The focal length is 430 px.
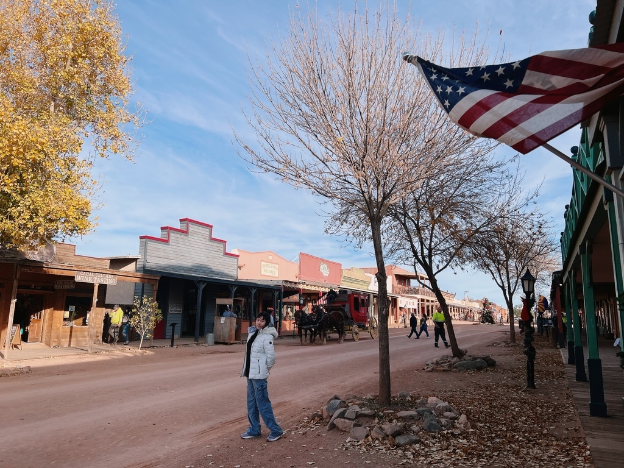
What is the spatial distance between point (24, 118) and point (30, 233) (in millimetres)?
3338

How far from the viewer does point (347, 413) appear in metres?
6.43

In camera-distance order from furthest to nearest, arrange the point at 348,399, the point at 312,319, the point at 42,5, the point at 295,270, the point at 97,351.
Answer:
the point at 295,270
the point at 312,319
the point at 97,351
the point at 42,5
the point at 348,399

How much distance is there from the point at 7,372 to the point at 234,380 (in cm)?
638

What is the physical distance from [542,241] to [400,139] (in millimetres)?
23999

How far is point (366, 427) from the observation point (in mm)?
6016

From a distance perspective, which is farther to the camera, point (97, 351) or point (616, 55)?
point (97, 351)

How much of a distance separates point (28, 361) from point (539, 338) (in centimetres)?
2848

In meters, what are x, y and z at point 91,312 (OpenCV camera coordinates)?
(-8.79, 3.13, 17.31)

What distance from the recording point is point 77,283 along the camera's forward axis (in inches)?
778

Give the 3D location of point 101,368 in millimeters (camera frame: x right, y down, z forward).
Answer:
(-6518, 4160, 13430)

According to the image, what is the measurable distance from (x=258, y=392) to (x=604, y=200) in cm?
496

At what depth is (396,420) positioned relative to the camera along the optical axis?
628 cm

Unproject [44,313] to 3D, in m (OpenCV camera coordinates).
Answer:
(-11.62, 3.45, 18.83)

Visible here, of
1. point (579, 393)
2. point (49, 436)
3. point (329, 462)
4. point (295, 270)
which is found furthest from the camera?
point (295, 270)

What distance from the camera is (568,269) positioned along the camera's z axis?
12703 mm

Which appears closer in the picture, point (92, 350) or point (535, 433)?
point (535, 433)

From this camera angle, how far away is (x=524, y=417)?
7.12m

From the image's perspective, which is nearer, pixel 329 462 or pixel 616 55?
pixel 616 55

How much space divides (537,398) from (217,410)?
6.34 meters

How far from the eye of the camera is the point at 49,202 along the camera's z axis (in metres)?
12.6

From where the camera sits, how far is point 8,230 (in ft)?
39.8

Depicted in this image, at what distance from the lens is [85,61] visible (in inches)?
593
